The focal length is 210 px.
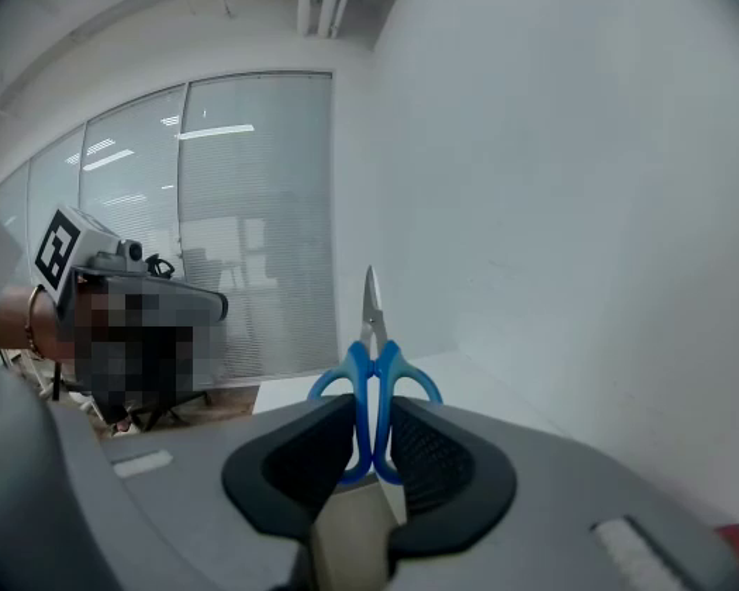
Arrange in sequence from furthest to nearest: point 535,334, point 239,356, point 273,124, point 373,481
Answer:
point 239,356, point 273,124, point 535,334, point 373,481

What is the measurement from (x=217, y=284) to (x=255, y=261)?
33.5 cm

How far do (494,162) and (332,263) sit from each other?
1.198m

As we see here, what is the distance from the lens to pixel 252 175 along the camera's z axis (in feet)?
3.875

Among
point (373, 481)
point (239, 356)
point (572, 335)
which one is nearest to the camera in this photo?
point (373, 481)

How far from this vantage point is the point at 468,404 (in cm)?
42.3

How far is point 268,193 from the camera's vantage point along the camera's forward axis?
124.1 cm

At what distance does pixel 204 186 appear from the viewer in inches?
44.06

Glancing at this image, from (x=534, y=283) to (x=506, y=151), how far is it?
307 millimetres

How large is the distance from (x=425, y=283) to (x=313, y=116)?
1.340 meters

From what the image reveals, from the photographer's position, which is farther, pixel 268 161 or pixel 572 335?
pixel 268 161

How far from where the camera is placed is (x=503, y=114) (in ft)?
1.157

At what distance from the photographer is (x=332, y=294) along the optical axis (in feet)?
5.040

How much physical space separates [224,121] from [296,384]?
1672 mm

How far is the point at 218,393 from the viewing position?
1.389 m

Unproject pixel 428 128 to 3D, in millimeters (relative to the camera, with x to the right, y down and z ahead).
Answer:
(212, -607, 642)

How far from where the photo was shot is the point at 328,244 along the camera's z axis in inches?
56.20

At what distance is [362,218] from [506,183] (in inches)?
42.46

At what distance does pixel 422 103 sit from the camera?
0.640m

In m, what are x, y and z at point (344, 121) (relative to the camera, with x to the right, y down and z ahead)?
(-0.174, -1.157, 1.184)

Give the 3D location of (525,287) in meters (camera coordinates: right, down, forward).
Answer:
(0.337, -0.017, 0.397)

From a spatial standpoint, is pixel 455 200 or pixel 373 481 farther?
pixel 455 200

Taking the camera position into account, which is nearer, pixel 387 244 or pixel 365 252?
pixel 387 244
